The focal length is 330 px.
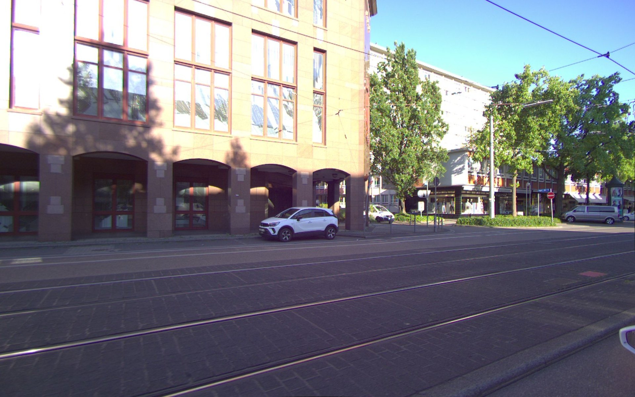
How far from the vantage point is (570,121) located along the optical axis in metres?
41.8

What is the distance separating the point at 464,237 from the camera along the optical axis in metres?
15.4

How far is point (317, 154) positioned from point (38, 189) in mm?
13638

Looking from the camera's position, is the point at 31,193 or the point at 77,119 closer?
the point at 77,119

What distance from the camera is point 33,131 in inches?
491

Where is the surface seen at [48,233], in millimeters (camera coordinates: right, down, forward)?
(-10597, 1215, 12704)

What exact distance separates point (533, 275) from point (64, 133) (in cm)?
1630

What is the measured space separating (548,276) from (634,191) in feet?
293

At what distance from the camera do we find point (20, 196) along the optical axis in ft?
48.4

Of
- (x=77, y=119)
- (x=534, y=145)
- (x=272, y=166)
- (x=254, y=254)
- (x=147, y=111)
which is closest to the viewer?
(x=254, y=254)

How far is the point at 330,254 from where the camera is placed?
891 centimetres

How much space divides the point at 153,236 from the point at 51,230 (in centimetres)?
359

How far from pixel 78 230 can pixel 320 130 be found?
42.1 feet

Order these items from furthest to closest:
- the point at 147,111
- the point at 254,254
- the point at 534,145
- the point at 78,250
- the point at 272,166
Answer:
the point at 534,145, the point at 272,166, the point at 147,111, the point at 78,250, the point at 254,254

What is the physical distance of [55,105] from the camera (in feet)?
41.9

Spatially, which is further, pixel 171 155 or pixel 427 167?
pixel 427 167

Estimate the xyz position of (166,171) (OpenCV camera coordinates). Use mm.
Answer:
(-6987, -1269, 14827)

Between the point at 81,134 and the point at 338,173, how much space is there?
16.0 meters

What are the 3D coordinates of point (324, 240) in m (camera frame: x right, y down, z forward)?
(0.22, 1.61, 14.02)

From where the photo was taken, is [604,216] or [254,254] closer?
[254,254]

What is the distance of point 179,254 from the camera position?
913 cm

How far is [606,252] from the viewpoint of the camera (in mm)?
9752

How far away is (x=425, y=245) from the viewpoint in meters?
11.3
